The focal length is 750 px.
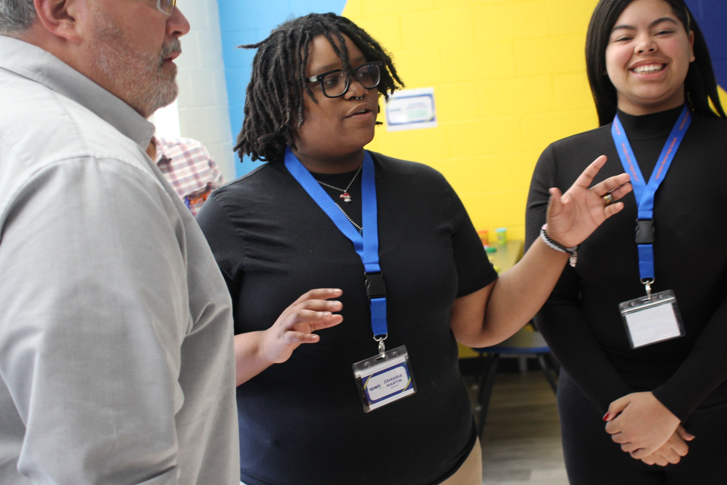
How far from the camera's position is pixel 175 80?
42.2 inches

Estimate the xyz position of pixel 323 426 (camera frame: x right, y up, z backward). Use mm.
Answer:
(-67, -322, -1337)

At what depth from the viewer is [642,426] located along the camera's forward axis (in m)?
1.37

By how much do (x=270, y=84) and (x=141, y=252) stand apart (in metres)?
0.76

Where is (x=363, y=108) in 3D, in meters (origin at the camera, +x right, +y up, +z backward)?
(0.00, 0.25, -1.41)

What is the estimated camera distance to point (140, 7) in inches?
37.3

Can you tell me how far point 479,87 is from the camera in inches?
166

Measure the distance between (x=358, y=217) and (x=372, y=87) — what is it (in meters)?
0.25

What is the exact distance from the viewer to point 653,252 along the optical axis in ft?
4.71

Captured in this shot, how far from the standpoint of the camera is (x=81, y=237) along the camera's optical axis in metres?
0.75

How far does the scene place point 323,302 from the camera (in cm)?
122

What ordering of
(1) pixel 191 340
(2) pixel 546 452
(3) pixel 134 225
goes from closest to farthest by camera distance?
(3) pixel 134 225 → (1) pixel 191 340 → (2) pixel 546 452

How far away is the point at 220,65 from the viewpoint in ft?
14.8

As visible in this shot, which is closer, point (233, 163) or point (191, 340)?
point (191, 340)

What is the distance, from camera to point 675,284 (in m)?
1.43

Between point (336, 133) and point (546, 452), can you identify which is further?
point (546, 452)

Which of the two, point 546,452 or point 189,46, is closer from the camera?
point 546,452

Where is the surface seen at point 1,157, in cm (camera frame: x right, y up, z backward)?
(-36, 9, -80)

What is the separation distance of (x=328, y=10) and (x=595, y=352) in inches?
137

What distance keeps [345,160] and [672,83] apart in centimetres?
69

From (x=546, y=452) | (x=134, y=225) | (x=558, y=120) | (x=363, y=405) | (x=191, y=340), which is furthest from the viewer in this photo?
(x=558, y=120)

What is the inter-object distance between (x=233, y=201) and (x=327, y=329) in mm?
292

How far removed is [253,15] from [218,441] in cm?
381
